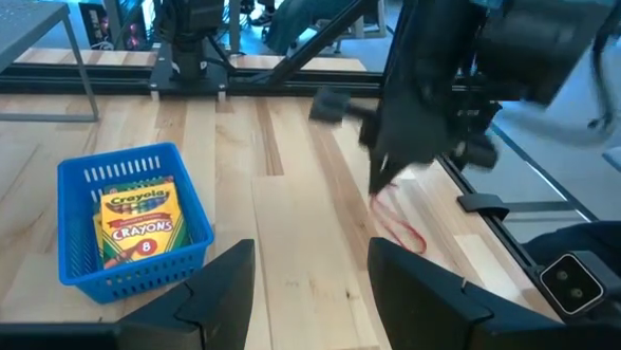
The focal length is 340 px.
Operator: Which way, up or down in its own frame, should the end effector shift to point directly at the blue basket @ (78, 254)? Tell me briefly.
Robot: The gripper should go down.
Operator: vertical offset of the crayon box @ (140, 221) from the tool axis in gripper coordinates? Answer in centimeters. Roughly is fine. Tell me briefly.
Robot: Move the gripper 8cm down.
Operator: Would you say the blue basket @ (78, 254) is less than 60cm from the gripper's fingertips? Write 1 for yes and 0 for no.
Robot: 1
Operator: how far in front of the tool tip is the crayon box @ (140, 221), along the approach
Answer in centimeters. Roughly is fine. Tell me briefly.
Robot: The crayon box @ (140, 221): 19cm.
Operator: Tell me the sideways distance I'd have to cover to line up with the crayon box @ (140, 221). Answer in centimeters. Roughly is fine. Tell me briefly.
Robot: 14cm left, more or less.
